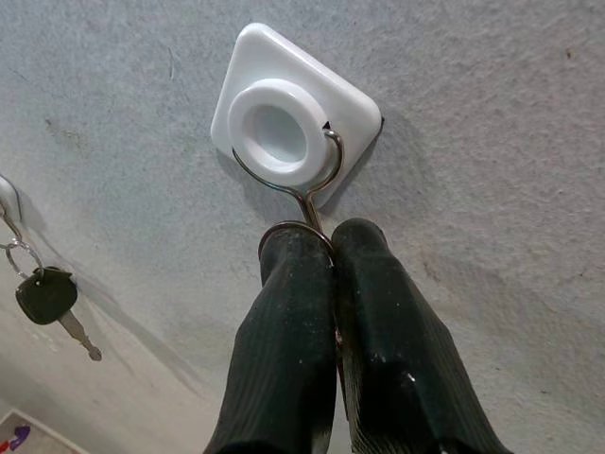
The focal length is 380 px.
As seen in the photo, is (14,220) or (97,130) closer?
(97,130)

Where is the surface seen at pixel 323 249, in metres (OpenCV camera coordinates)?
(0.006, 0.008, 0.100)

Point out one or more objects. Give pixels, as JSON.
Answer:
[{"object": "key ring", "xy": [287, 224]}]

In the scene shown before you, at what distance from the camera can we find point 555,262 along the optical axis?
9.4 centimetres

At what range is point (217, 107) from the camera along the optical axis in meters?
0.11

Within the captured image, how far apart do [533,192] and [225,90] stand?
0.08 m

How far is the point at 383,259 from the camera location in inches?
3.39

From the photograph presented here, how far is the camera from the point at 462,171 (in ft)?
0.30

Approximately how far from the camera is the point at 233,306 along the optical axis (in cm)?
17.9

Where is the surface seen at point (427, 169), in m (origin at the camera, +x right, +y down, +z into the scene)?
(0.032, -0.013, 0.094)

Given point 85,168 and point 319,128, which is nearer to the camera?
point 319,128

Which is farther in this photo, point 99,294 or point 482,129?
point 99,294

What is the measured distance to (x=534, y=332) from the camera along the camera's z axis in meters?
0.11

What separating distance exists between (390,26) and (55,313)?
26.4 cm

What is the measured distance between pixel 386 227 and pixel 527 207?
37 millimetres

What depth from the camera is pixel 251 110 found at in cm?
9.7

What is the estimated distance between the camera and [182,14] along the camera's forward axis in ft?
0.32

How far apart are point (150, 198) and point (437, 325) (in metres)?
0.13
